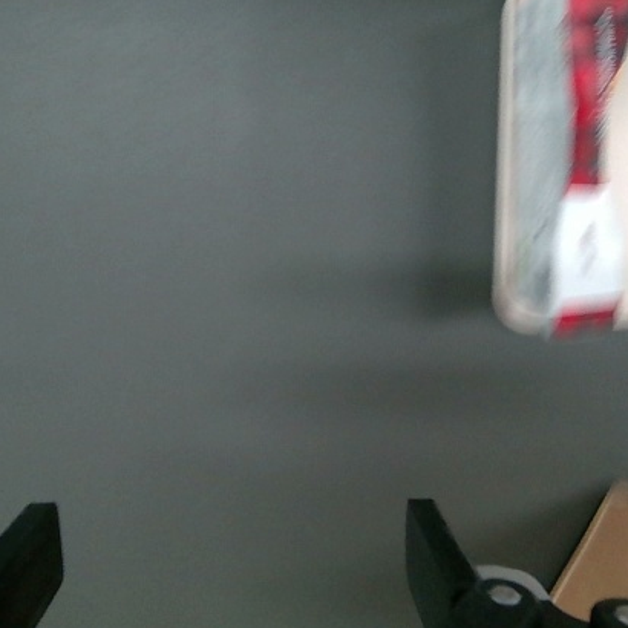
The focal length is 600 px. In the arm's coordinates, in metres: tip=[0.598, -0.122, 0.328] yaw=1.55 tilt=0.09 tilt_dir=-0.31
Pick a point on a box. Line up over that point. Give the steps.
Box: at (582, 153)
Spot straight below the gripper: (264, 282)
Offset right in the picture ~ 0.191 m
Offset up in the picture ~ 0.094 m
Picture right, in the arm's axes = (cos(yaw), sin(yaw)) = (cos(1.55), sin(1.55)) = (0.021, 1.000)
Picture up, in the arm's axes = (-sin(yaw), cos(yaw)) = (-1.000, 0.021)
Move = offset right * picture right + offset up * picture up = 0.191 * (0.021, 1.000) + 0.094 * (-1.000, 0.021) = (-0.090, 0.193) m
Target = tip + move = (0.598, -0.122) + (-0.090, 0.193) = (0.508, 0.071) m
Distance to move = sqrt((-0.090)**2 + 0.193**2) = 0.213 m
Lined up to begin with (within 0.02 m)? 0.213 >= 0.02, so no
